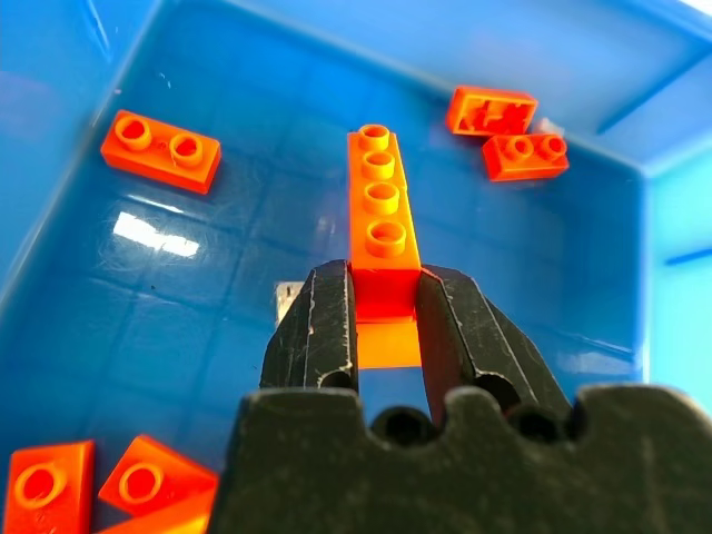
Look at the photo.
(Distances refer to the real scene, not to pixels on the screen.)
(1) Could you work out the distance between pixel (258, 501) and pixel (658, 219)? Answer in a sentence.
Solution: distance from pixel (258, 501) to pixel (658, 219) is roughly 0.205 m
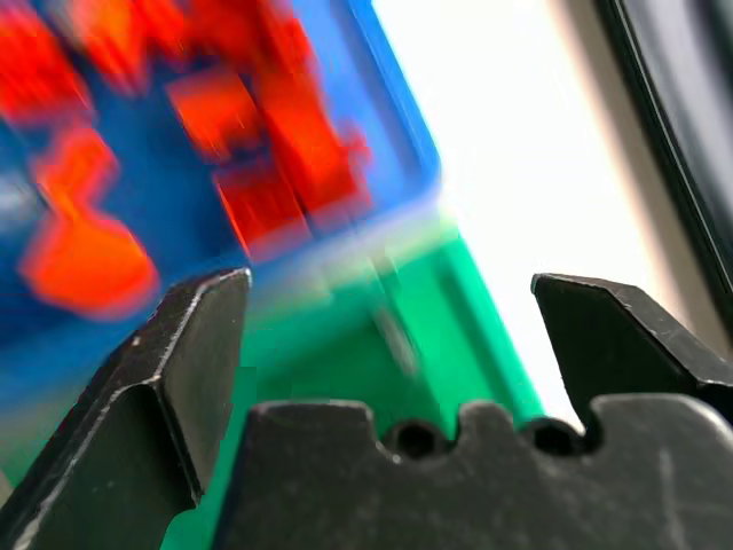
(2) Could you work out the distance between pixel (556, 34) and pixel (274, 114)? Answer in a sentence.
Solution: distance from pixel (556, 34) to pixel (274, 114) is roughly 0.176 m
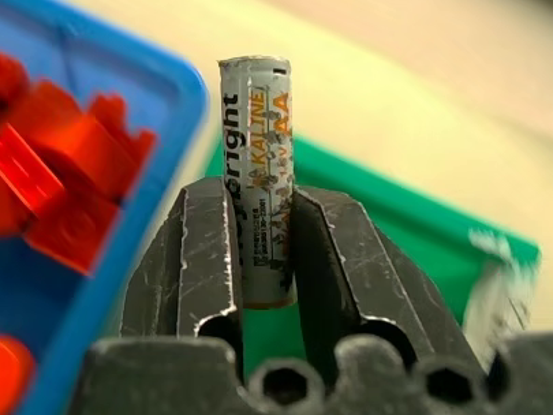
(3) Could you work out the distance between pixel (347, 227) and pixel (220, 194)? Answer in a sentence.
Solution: distance from pixel (347, 227) to pixel (220, 194) is roughly 0.022 m
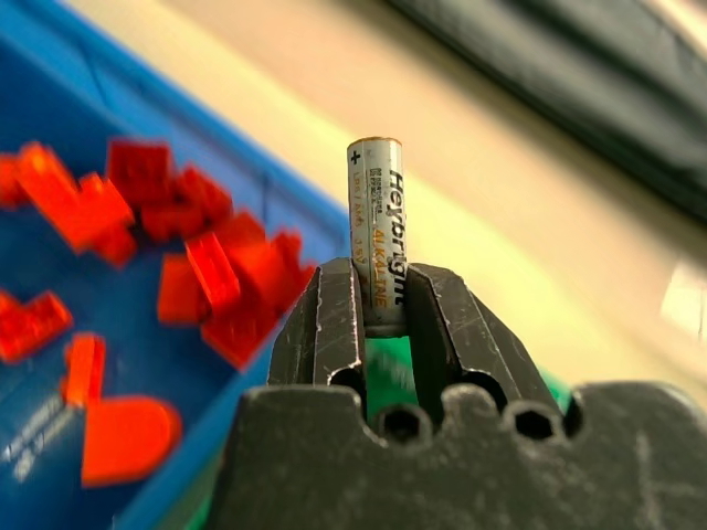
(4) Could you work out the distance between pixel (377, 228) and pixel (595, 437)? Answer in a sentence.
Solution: distance from pixel (377, 228) to pixel (595, 437) is roughly 0.061 m
